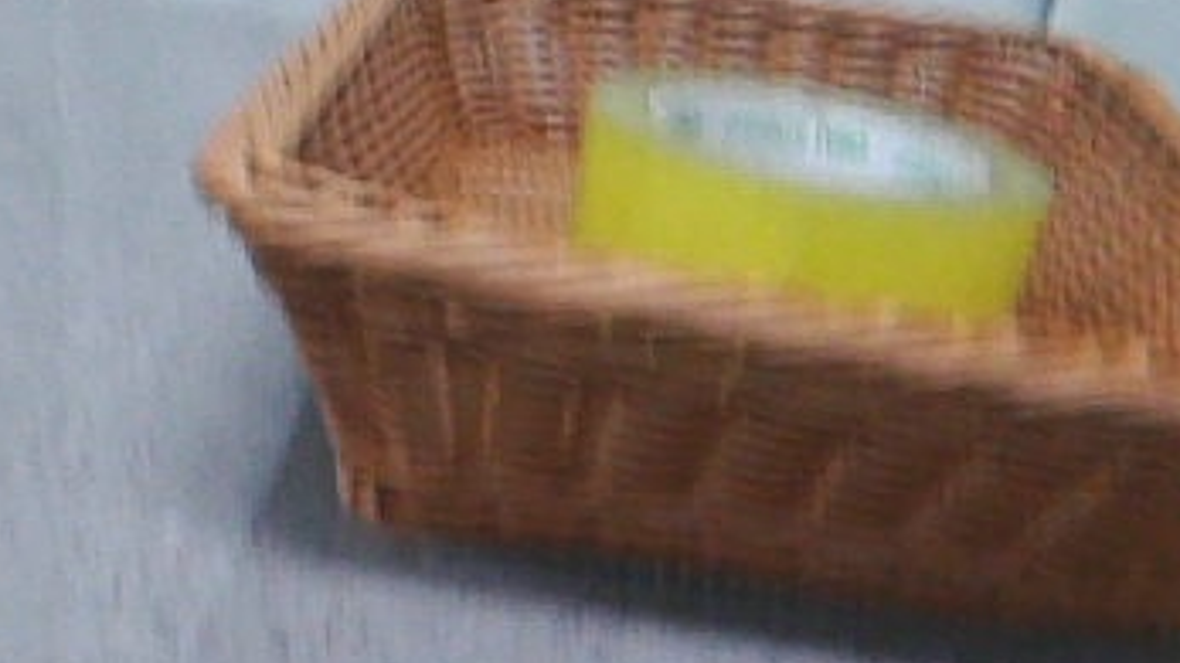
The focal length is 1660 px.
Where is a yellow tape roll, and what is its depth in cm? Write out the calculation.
Pixel: (838, 195)
Opposite edges: (581, 144), (1035, 235)
Apparent size = √((1035 − 581)² + (235 − 144)²) = 463 px
Real size ≈ 10.5 cm
Distance = focal length × real size ÷ apparent size = 1660 × 10.5 ÷ 463 = 37.6 cm
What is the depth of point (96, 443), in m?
0.348
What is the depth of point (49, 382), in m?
0.373
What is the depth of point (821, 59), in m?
0.571
